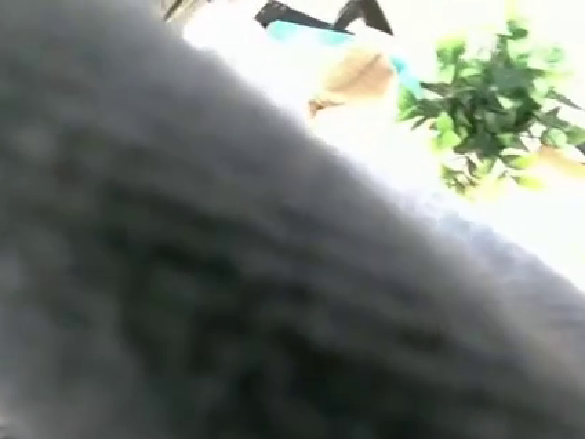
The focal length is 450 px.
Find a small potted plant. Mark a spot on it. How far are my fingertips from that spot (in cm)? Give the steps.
Where the fingertips would meet: pixel (312, 326), depth ≈ 10.9 cm
Small potted plant: pixel (489, 104), depth ≈ 36.9 cm
Ahead = object depth − fingertip depth = 36.9 − 10.9 = 26.0 cm
Right of the fingertips ≈ 17.1 cm
Down from the fingertips ≈ -13.9 cm
Straight-line distance = √(ahead² + right² + down²) = √(26.0² + 17.1² + (-13.9)²) = 34.1 cm
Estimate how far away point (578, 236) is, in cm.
38.0
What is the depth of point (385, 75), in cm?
54.4
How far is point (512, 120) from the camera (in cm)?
36.5
